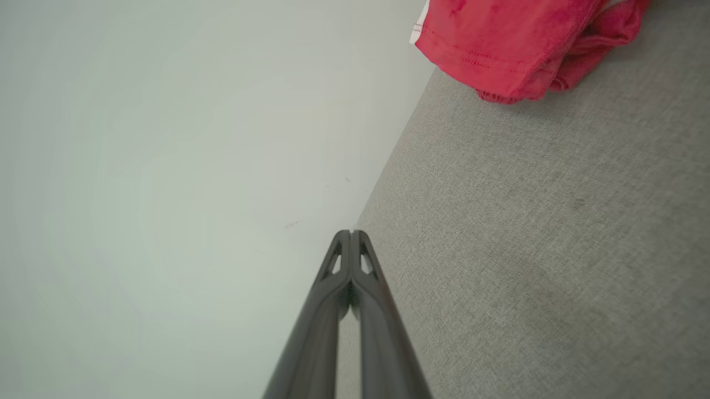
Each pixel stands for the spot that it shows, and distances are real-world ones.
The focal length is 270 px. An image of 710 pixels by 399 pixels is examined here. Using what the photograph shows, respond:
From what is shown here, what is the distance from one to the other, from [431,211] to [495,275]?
0.330 ft

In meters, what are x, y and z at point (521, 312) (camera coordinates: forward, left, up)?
(0.146, -0.090, -0.062)

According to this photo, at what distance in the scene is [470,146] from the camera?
0.236m

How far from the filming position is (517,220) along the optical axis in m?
0.168

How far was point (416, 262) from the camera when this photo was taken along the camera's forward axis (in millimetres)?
258

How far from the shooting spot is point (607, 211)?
0.410 ft

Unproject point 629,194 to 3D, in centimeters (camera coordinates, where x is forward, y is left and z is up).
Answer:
(11.9, -12.3, 0.2)

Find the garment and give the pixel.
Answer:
[510, 44]

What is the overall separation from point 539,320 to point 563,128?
0.362 ft

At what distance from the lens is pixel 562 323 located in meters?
0.127

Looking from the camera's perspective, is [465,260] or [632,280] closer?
[632,280]

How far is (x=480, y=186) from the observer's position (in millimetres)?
209

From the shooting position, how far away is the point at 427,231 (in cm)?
25.7

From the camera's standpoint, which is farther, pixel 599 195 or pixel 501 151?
pixel 501 151

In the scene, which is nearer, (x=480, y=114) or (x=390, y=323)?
(x=390, y=323)

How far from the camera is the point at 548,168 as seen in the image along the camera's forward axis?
16.0 centimetres

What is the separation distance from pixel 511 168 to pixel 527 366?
0.392 ft

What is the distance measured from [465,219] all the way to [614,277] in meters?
0.103
